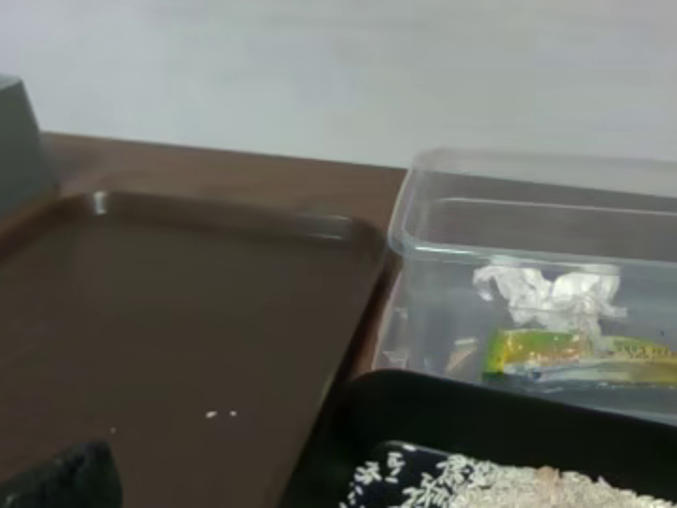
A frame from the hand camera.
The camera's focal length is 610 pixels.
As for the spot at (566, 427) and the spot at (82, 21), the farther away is the spot at (82, 21).
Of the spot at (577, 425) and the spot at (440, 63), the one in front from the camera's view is the spot at (577, 425).
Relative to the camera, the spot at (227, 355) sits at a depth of 375 millimetres.
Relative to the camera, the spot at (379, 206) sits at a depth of 543 millimetres.
